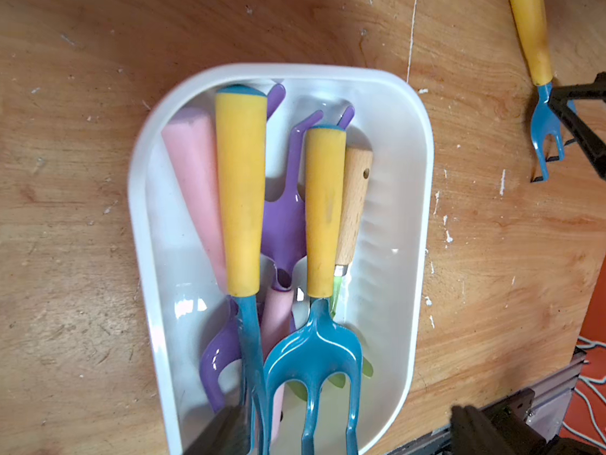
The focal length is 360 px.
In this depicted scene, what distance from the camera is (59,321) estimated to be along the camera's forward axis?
208 millimetres

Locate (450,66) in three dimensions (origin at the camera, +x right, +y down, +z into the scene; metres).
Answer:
(0.122, -0.125, 0.287)

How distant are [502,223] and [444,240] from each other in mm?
97

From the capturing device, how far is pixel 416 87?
277 millimetres

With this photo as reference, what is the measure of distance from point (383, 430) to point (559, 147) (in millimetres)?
335

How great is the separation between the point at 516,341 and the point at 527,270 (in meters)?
0.106

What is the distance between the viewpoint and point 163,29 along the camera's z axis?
18.9 centimetres

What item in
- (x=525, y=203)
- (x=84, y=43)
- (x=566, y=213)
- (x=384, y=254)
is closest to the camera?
(x=84, y=43)

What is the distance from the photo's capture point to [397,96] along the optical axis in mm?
194

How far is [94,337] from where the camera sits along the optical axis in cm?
21.9

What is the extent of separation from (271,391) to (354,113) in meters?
0.174

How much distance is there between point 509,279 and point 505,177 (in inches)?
5.40

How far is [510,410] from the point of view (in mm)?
523

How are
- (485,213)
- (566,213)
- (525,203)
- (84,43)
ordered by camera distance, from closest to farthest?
(84,43)
(485,213)
(525,203)
(566,213)

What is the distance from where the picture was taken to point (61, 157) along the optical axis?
187 millimetres

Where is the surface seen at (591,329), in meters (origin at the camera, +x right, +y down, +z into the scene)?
(0.572, 0.190, 0.669)

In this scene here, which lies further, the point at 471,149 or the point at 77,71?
the point at 471,149

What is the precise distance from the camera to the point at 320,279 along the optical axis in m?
0.231

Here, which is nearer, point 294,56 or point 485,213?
point 294,56

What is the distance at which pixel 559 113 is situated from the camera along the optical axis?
0.951 ft

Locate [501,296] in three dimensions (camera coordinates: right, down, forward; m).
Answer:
(0.251, 0.082, 0.437)

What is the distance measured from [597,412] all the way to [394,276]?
28.28 inches

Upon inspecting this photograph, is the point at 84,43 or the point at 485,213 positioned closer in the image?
the point at 84,43
